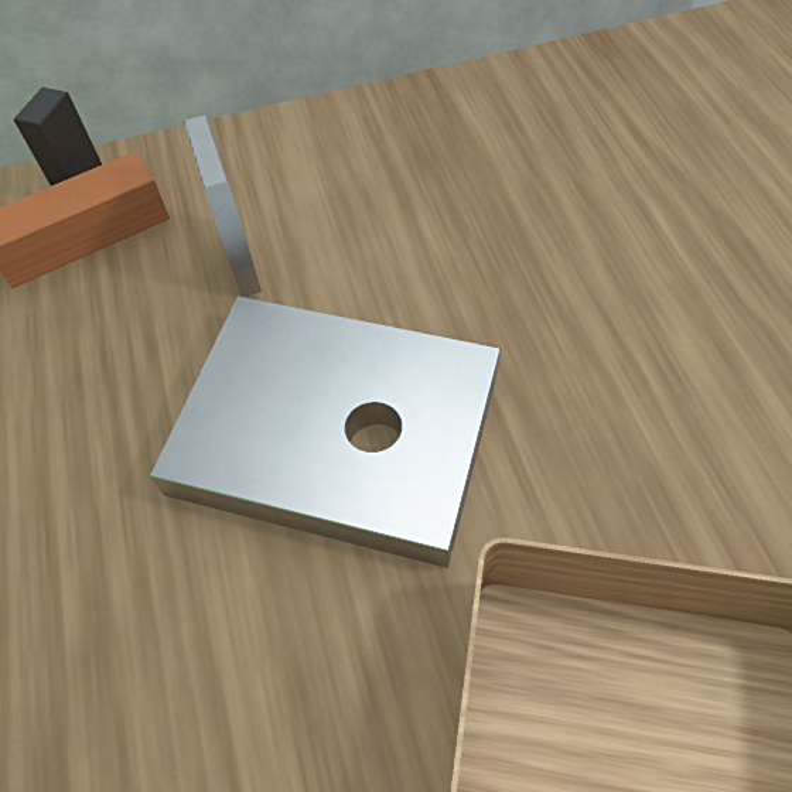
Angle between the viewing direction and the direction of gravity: 32 deg
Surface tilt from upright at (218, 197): 0 deg
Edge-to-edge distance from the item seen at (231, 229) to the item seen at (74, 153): 3 inches
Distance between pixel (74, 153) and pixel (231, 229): 5 inches
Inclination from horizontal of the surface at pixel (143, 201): 90 deg
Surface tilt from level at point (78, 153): 90 deg
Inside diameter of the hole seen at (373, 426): 1 inch
